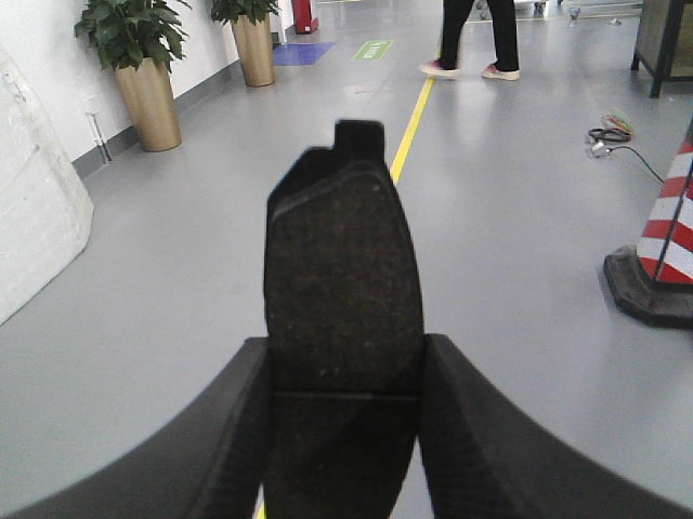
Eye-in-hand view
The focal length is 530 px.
How far into the scene is the spot at pixel [76, 400], counting from the camera?
a) 0.57 metres
b) 0.94 metres
c) 2.57 metres
d) 1.56 metres
-> d) 1.56 metres
How far into the scene is the spot at pixel [592, 468], counting from the camera?
a) 0.14 metres
b) 0.08 metres
c) 0.27 metres
-> b) 0.08 metres
How far into the scene is the spot at pixel [521, 322], counting from the camera?
a) 1.08 metres
b) 2.62 metres
c) 0.69 metres
d) 1.68 metres
-> d) 1.68 metres
How far into the scene is the spot at pixel [565, 216], counting from the camera?
a) 1.24 metres
b) 3.93 metres
c) 6.99 metres
d) 2.21 metres
-> d) 2.21 metres
How far into the scene is the spot at pixel [28, 133], counting from the camera?
a) 3.48 metres
b) 2.04 metres
-> b) 2.04 metres
How far into the scene is the spot at pixel [182, 311], counting from the camera?
a) 1.87 metres
b) 3.53 metres
-> a) 1.87 metres
